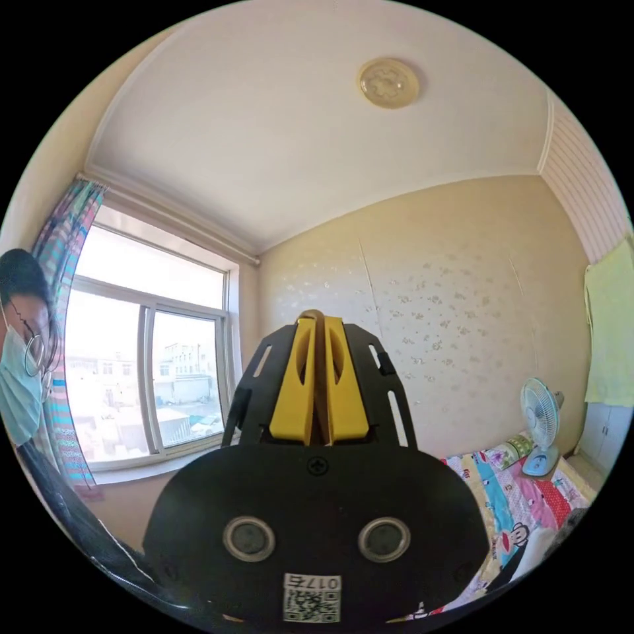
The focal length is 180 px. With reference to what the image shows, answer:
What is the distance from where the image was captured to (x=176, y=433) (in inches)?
47.60

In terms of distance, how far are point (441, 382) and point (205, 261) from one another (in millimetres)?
2620

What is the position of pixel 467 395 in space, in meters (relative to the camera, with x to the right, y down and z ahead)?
(1.173, 0.557, 1.099)

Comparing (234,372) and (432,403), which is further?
(234,372)

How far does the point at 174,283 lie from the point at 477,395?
2.910m

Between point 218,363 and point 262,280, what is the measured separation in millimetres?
1143

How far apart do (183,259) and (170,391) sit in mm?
1354

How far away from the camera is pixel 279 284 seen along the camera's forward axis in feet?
6.916

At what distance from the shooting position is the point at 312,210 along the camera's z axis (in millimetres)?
1786

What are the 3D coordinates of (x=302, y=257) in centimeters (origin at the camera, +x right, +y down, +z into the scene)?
(-18.3, -76.4, 201.3)

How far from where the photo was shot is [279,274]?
2.132m

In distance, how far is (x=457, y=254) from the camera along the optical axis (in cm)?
126.1

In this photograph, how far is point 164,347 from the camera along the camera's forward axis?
4.336 ft

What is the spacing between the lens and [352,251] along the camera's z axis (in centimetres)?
172.5

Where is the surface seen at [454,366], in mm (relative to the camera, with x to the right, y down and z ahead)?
(1062, 324, 1193)

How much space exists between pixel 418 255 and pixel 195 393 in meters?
2.443

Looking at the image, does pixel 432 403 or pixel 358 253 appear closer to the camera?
pixel 432 403

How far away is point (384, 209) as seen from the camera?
1616mm

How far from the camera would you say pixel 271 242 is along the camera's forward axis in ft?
7.334

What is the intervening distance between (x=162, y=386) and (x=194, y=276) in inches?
47.20
